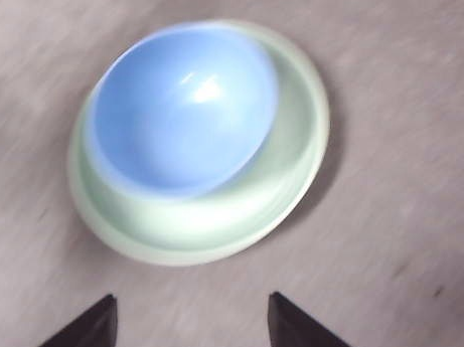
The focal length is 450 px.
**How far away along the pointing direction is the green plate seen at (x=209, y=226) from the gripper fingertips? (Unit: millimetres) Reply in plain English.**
Looking down the gripper's axis, the fingertips are behind the green plate seen at (x=209, y=226) by 197mm.

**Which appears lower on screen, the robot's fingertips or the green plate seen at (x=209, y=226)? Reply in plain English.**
In the image, the robot's fingertips appear lower than the green plate seen at (x=209, y=226).

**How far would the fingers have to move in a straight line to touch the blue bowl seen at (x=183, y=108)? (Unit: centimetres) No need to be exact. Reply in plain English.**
The distance separating the blue bowl seen at (x=183, y=108) from the fingertips is 26cm.

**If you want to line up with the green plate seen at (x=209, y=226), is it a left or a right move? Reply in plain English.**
For alignment with the green plate seen at (x=209, y=226), the direction of travel is right.

